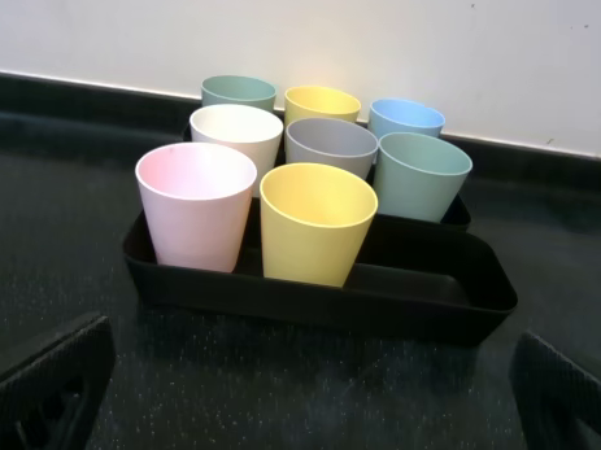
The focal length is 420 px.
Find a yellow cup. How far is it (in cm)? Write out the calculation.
Position in the image: (318, 210)
Edge pixels: (307, 282), (322, 165)
Span in pixels = sqrt((322 - 307)**2 + (282 - 165)**2) = 118 px
Physical span ~ 8.8 cm
Depth = focal length * physical span / span in pixels = 420 * 8.8 / 118 = 31.3 cm
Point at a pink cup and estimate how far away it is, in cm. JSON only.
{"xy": [197, 177], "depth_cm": 31.2}
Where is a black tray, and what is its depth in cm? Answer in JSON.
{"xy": [427, 289], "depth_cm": 34.6}
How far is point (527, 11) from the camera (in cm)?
43.5
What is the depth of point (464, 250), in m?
0.345
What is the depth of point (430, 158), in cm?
39.5
